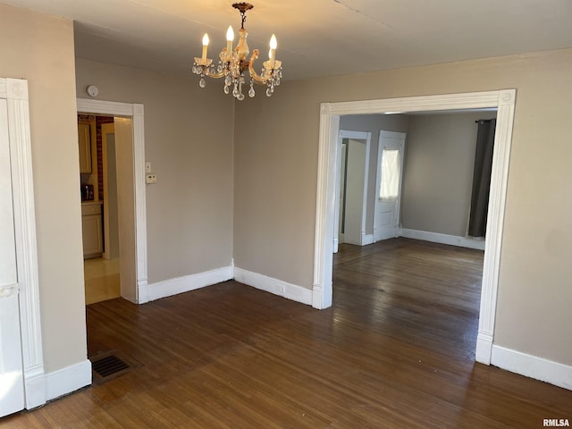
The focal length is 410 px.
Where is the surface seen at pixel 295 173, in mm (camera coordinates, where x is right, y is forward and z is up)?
(107, 4695, 462)

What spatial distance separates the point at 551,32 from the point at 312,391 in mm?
2874

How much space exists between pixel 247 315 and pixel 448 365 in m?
2.00

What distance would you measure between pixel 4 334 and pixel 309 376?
6.90 ft

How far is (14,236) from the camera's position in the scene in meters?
2.54

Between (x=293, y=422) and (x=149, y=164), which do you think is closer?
(x=293, y=422)

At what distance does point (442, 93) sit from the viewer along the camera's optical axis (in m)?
3.54

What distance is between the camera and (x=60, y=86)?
8.73ft

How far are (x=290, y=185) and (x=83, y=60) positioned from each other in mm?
2410

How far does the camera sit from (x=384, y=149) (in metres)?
8.09

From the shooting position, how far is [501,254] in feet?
10.9

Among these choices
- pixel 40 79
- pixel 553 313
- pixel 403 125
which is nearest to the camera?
pixel 40 79

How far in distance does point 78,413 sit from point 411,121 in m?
7.76

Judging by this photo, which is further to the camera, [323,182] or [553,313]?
[323,182]

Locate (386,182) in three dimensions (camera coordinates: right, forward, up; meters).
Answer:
(2.03, 8.33, 0.64)

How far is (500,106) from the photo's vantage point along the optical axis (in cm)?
324

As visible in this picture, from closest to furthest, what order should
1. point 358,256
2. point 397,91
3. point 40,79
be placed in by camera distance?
point 40,79
point 397,91
point 358,256

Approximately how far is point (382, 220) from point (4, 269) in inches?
270

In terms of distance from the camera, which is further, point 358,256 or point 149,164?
point 358,256

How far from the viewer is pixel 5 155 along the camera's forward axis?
96.7 inches

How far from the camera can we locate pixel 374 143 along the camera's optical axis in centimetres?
784

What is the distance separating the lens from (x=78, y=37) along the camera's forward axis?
10.0ft

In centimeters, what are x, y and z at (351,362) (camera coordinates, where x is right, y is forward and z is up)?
(55, 345, -124)
